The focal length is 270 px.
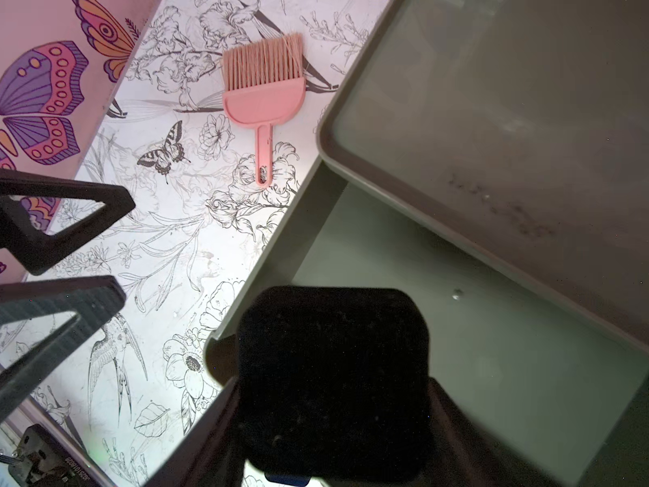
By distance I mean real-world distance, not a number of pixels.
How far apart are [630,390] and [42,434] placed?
0.65 metres

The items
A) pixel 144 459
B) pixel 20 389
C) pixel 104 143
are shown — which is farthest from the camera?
pixel 104 143

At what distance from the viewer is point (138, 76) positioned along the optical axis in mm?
443

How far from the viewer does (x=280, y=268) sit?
0.16 meters

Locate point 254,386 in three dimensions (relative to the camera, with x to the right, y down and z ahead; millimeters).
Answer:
(-18, 35, 74)

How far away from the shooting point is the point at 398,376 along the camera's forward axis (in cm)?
7.0

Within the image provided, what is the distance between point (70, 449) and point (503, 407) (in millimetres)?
557

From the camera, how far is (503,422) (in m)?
0.15

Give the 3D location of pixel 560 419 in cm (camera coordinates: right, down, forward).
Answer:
(12.8, 8.9, 14.5)

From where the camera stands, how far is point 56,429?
0.42m

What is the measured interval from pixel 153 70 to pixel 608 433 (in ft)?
2.03

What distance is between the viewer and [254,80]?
0.38 meters

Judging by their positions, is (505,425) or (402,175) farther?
(505,425)

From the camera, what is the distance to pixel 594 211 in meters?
0.10

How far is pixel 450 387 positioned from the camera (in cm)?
15.9

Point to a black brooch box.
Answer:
(333, 371)

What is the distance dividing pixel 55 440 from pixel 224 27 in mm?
611

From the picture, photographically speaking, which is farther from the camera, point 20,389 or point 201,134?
point 201,134
